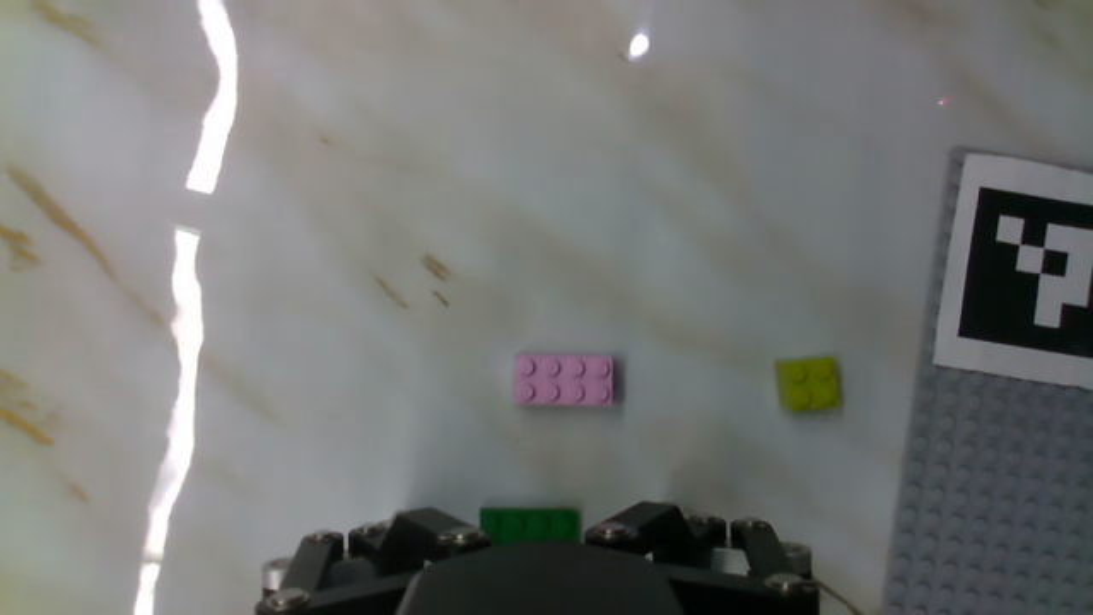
Query: If you measured straight from the green brick at <528, 525> to the pink brick at <567, 380> with a ruler, what would you get? In inches, please. Leave out the unit.
Result: 2
Query: What depth would a depth sensor at the camera report for the desk at <342, 257>? In inches, please. Leave out the unit.
Result: 10
Query: Depth estimate for the pink brick at <567, 380>, please. In inches, please. Leave out the unit.
Result: 10
